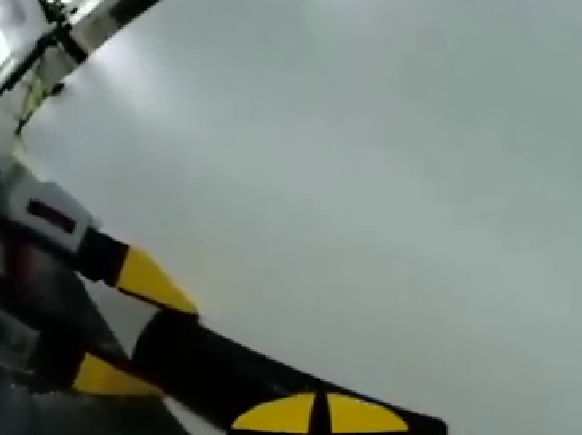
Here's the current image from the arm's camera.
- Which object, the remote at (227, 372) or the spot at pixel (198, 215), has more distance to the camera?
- That would be the spot at pixel (198, 215).
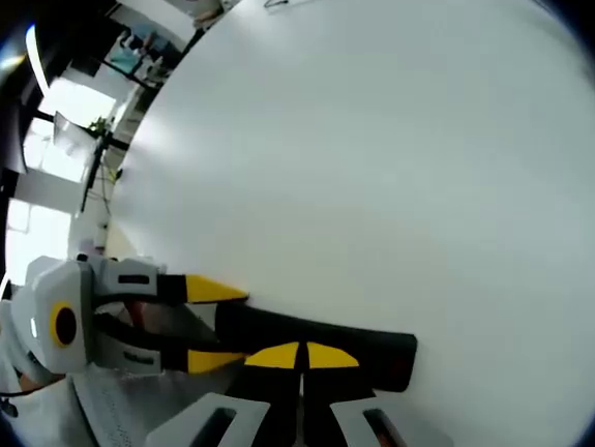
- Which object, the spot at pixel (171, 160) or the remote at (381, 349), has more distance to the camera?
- That would be the spot at pixel (171, 160).
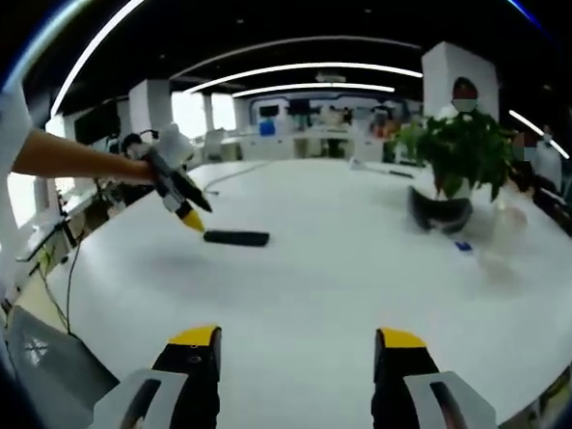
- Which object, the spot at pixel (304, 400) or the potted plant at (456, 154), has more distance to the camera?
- That would be the potted plant at (456, 154).
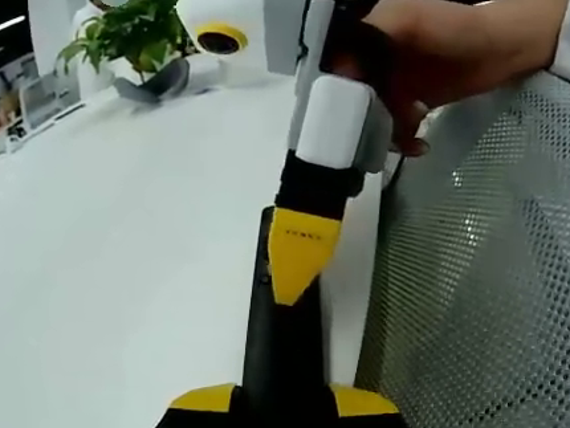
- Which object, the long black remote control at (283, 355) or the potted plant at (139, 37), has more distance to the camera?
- That would be the potted plant.
